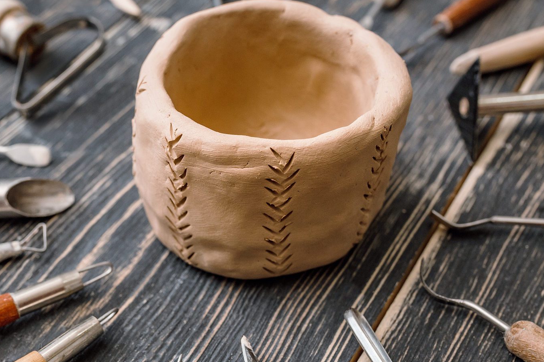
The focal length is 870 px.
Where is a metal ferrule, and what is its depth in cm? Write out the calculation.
Position in the image: (47, 291)
Opposite edges: (15, 304), (81, 279)
Size in pixels = √((81 - 15)² + (304 - 279)²) = 71 px
Physical size ≈ 2.3 cm
Depth = focal length × physical size / size in pixels = 870 × 2.3 / 71 = 28.2 cm
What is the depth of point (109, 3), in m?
0.395
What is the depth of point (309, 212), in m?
0.266
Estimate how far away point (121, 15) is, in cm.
39.0
